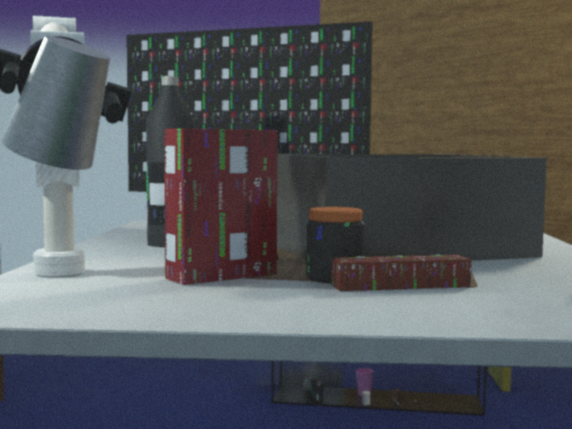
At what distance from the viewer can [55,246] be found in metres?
1.073

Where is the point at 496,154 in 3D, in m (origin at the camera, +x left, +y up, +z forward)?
(-1.516, 0.434, 5.437)

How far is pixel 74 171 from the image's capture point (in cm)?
106.4

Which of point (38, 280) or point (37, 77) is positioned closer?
point (37, 77)

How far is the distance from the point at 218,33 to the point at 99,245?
53.5 cm

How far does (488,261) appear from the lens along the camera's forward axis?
4.095ft

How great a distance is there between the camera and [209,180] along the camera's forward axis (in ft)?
3.359

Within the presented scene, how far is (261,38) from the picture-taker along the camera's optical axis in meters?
1.580

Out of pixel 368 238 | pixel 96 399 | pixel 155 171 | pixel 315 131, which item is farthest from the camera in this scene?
pixel 96 399

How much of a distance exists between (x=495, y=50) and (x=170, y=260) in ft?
15.815

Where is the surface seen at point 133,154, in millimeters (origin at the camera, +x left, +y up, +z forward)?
(348, 138, 1726)

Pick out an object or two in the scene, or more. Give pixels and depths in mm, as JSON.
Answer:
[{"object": "jar", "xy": [332, 239], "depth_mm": 1023}]

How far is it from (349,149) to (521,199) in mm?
388

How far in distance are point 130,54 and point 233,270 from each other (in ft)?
2.732

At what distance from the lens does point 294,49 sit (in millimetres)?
1554

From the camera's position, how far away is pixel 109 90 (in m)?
0.726

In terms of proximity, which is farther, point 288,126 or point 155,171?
point 288,126

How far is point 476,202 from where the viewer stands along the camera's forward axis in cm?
124.0
